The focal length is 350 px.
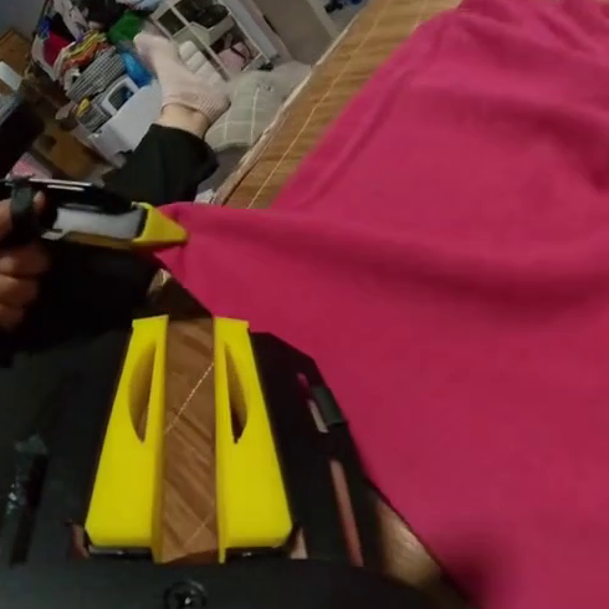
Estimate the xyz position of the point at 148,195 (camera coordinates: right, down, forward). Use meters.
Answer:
(-0.243, -0.184, 0.512)

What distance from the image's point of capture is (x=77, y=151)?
3.459 metres

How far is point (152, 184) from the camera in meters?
0.535

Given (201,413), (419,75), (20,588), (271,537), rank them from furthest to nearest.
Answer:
(419,75) > (201,413) > (271,537) > (20,588)

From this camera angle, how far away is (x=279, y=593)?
0.140 feet

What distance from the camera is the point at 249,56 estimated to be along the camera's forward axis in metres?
2.364

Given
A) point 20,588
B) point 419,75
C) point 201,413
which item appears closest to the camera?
point 20,588

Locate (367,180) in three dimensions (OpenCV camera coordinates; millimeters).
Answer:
(57, -104, 294)

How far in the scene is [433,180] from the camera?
0.261 meters

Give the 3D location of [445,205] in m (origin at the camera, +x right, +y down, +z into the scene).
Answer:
(0.104, -0.070, 0.245)

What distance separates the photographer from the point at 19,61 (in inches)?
109.67

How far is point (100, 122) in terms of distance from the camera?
2.243 metres

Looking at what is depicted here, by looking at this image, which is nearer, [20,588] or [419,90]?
[20,588]

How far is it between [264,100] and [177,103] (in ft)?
0.630

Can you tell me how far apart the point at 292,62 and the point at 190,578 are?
3080 millimetres

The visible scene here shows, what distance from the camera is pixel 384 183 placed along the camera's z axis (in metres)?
0.283

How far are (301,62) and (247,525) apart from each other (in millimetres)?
2997

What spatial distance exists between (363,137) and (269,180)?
121mm

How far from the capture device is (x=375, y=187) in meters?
0.285

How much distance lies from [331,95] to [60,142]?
4554mm

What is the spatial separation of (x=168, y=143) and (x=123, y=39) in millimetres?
2450

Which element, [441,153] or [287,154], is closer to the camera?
[441,153]
